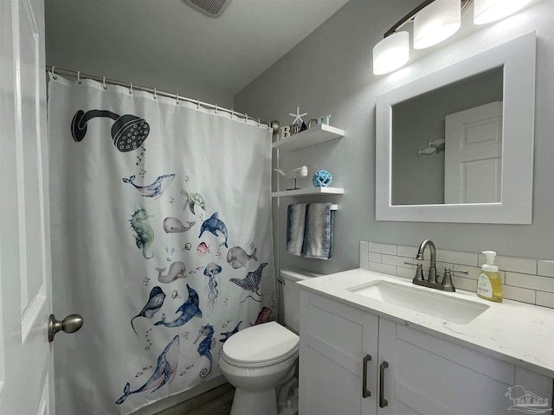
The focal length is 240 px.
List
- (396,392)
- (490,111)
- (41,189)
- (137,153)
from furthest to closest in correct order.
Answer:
(137,153) → (490,111) → (396,392) → (41,189)

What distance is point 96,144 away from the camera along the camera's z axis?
1.27 m

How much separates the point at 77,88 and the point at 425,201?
1.80 metres

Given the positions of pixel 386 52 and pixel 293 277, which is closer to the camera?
pixel 386 52

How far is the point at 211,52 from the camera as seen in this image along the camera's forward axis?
71.6 inches

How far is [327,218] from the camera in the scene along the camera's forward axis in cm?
141

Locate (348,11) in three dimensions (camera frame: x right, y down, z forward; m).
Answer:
(0.42, -1.14, 1.40)

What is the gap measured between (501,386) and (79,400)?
69.6 inches

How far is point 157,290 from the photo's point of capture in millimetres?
1418

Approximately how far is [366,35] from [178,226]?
1.54 metres

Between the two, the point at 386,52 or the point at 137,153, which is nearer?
the point at 386,52

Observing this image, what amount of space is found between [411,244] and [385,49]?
91 centimetres

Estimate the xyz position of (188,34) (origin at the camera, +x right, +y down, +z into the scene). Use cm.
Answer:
(-60, -118, 163)

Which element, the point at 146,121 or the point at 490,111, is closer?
the point at 490,111

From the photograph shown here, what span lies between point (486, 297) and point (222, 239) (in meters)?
1.39

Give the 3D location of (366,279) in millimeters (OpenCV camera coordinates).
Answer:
(416, 336, 1116)

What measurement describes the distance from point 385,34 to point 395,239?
0.96 m

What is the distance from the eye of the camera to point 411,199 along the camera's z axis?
114cm

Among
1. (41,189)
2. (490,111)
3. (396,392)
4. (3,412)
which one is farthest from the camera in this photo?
(490,111)

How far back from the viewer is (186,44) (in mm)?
1732

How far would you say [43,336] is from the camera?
52 centimetres

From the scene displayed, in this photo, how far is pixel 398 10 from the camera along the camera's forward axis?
117 cm

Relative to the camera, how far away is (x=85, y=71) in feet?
5.93
